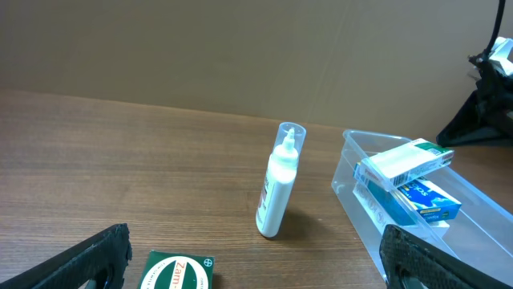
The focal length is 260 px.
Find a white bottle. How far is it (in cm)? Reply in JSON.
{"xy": [284, 159], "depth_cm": 27.5}
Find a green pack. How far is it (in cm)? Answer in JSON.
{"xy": [175, 271], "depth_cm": 22.7}
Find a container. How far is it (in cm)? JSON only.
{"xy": [476, 239], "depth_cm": 31.0}
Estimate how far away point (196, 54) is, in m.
0.529
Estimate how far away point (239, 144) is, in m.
0.499
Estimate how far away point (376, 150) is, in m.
0.413
